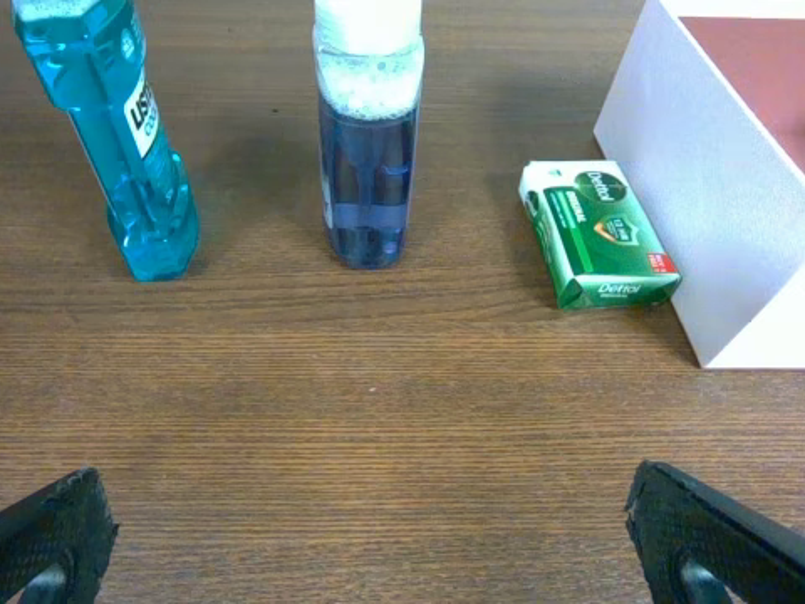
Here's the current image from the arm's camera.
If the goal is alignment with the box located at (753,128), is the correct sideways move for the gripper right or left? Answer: Right
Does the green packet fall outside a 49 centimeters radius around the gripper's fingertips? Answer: Nope
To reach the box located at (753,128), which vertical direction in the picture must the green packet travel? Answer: Up
